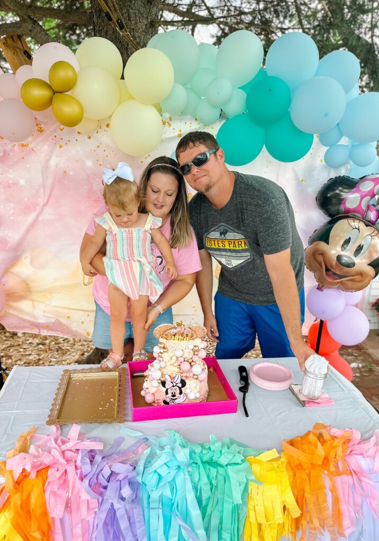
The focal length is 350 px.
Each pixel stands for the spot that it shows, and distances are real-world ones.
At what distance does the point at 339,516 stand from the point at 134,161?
2.57 meters

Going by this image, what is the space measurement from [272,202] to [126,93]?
4.15 ft

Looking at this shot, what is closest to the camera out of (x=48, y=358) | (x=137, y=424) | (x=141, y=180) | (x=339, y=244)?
(x=137, y=424)

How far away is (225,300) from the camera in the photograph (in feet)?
7.49

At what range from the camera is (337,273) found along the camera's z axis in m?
2.31

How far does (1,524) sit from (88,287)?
92.3 inches

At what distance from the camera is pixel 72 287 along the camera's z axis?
10.6 feet

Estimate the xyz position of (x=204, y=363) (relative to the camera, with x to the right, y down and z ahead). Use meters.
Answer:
(0.06, 0.37, 1.43)

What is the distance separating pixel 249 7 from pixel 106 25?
4.51 feet

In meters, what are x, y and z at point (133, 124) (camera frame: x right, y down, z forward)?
(-0.35, -0.91, 2.21)

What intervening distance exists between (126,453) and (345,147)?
2.62 meters

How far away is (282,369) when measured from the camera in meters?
1.68

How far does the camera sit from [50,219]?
2.96m

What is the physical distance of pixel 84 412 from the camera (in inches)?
53.2

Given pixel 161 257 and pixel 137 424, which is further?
pixel 161 257

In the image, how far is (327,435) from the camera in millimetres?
1213

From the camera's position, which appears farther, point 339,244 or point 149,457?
point 339,244

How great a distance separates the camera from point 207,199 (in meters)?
2.03

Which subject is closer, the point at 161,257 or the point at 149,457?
the point at 149,457

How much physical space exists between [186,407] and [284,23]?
3.60 m

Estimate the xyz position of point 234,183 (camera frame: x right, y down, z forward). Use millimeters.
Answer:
(237, -462, 1884)

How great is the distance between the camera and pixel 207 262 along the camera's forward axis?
2.20 m

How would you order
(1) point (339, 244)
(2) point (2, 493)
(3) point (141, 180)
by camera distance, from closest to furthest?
1. (2) point (2, 493)
2. (3) point (141, 180)
3. (1) point (339, 244)
